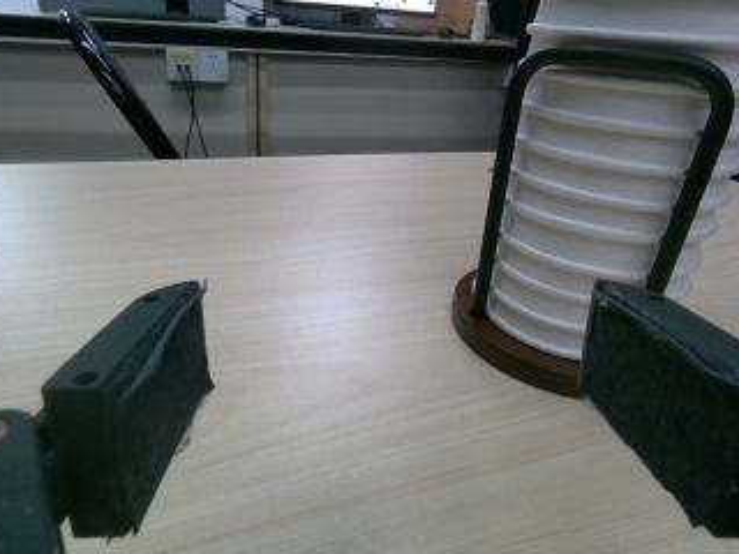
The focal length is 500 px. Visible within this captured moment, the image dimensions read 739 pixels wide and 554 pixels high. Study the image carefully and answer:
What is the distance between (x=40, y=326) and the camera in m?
0.220

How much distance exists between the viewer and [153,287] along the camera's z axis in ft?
0.852

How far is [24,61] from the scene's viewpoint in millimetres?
1269

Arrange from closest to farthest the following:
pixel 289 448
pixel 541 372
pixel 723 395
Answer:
1. pixel 723 395
2. pixel 289 448
3. pixel 541 372

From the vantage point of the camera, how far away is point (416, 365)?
0.220m

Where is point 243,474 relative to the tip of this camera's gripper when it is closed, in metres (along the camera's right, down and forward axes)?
(-0.045, 0.057, 0.047)

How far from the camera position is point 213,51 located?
140.0 centimetres

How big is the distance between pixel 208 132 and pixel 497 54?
97.3 centimetres

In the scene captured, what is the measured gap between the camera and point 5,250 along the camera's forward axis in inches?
11.09

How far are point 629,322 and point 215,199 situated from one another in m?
0.346

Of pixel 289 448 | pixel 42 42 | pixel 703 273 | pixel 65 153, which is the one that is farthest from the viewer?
pixel 65 153

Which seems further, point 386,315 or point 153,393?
point 386,315

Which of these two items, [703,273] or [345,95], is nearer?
[703,273]

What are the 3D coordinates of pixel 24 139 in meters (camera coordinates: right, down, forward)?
(-0.970, -0.386, 1.350)

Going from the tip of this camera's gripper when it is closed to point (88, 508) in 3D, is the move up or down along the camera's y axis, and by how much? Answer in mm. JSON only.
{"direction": "down", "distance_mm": 23}

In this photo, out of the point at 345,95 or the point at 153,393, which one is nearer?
the point at 153,393

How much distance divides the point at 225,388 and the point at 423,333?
97 mm

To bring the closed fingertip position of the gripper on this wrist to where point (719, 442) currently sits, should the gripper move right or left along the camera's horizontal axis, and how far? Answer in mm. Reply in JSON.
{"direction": "right", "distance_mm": 42}

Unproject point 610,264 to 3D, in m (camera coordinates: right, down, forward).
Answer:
(0.090, -0.005, 0.191)

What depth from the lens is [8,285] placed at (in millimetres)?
248

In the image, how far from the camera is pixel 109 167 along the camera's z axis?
438 millimetres

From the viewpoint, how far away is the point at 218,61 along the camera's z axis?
1.417 metres

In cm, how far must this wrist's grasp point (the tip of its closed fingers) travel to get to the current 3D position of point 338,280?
17.1

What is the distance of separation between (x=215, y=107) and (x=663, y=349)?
160.4 centimetres

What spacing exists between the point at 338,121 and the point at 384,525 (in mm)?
1630

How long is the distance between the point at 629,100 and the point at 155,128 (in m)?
0.592

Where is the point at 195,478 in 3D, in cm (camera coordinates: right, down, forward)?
(-5.6, 6.5, 15.7)
